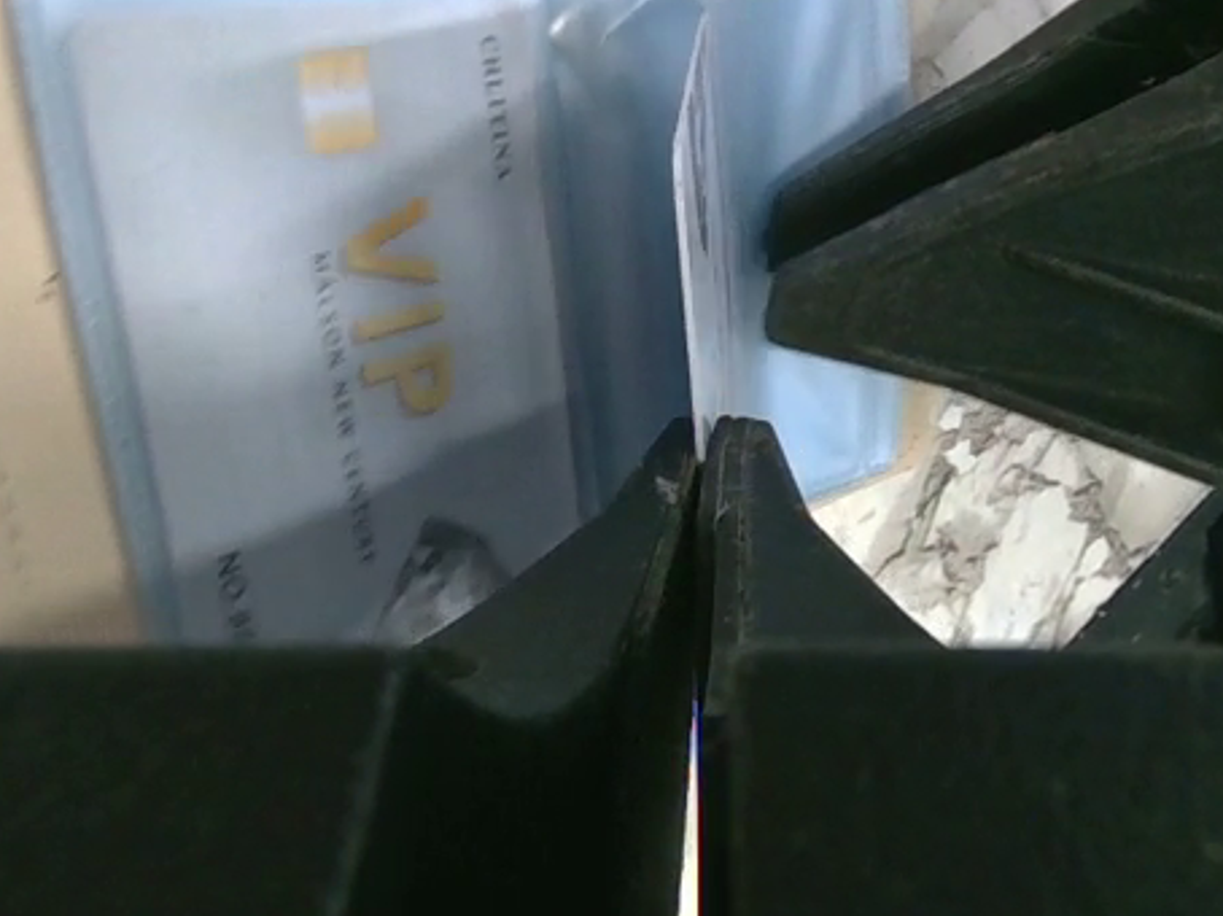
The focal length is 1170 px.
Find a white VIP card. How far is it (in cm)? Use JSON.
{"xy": [308, 127], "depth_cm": 13.1}
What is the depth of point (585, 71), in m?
0.16
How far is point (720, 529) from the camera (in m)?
0.10
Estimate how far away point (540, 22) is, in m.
0.15
